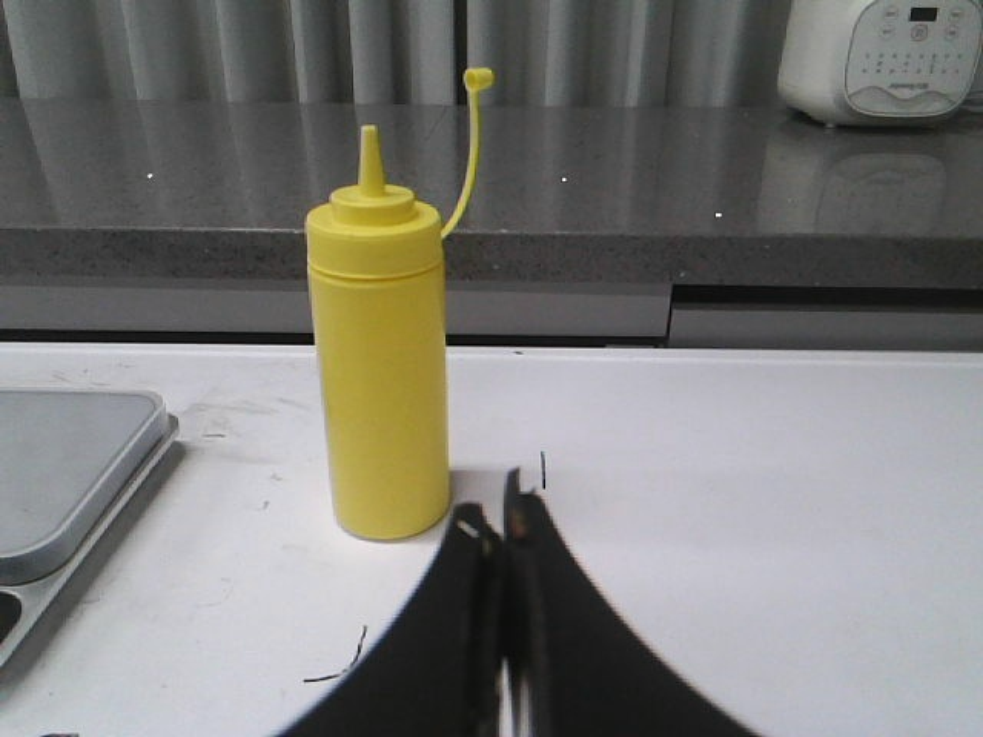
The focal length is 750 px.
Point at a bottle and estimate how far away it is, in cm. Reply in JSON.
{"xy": [380, 373], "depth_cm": 34.9}
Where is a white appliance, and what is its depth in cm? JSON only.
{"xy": [890, 59], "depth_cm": 86.6}
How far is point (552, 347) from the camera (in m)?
0.600
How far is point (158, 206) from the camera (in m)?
0.609
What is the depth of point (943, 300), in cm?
58.8
